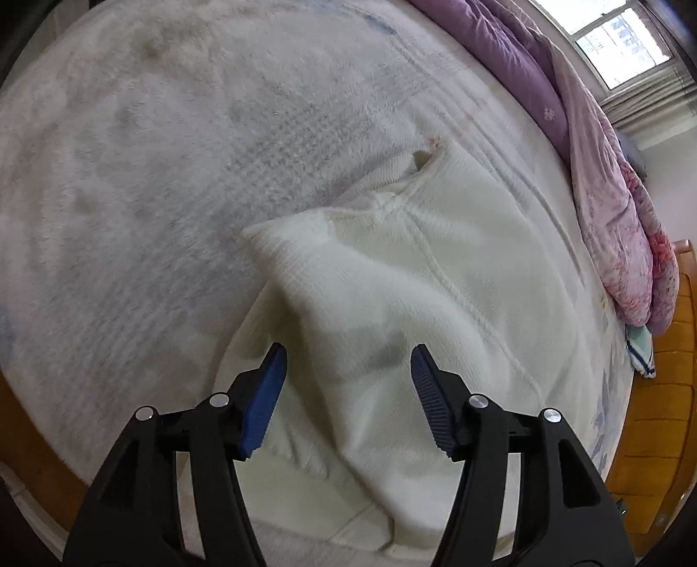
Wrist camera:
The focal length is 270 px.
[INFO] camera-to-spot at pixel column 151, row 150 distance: 0.139 metres
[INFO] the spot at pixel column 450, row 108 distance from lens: 0.285 metres
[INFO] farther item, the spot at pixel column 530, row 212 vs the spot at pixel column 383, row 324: the spot at pixel column 530, row 212
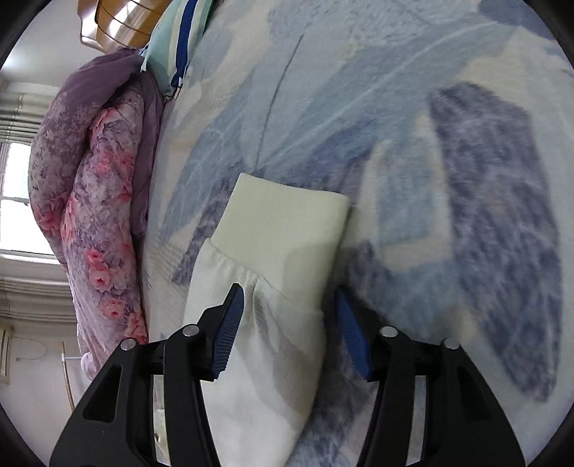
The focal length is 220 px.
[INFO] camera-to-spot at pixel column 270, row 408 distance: 0.114 metres
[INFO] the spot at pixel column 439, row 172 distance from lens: 0.086 metres
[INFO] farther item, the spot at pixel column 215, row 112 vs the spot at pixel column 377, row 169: the spot at pixel column 215, row 112
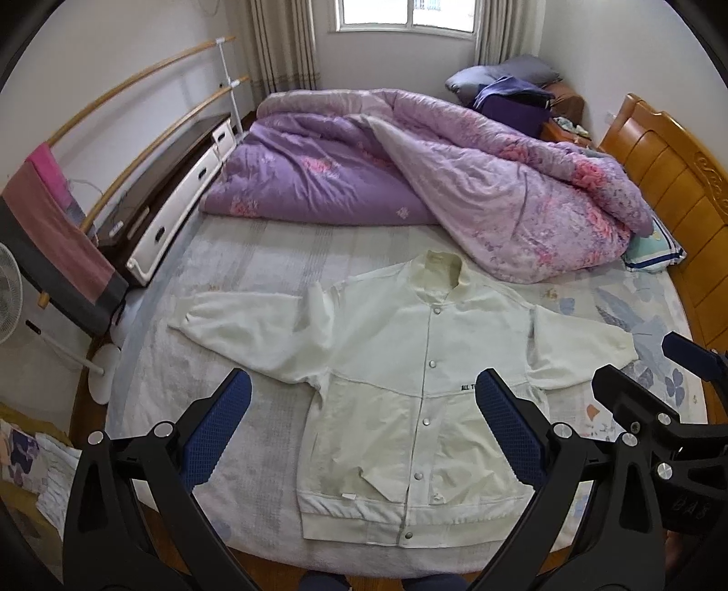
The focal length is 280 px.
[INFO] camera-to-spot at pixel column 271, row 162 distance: 0.841 metres
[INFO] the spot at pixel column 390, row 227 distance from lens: 0.794 metres
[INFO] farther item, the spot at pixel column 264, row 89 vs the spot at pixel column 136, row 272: the spot at pixel column 264, row 89
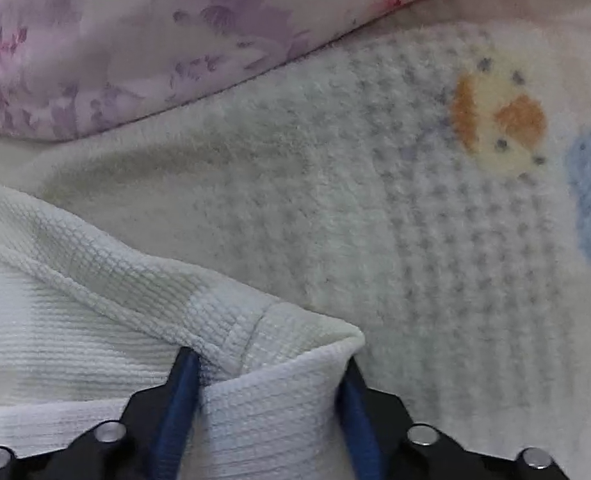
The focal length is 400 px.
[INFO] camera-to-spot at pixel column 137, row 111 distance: 0.121 metres
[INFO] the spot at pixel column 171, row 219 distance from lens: 0.122 metres
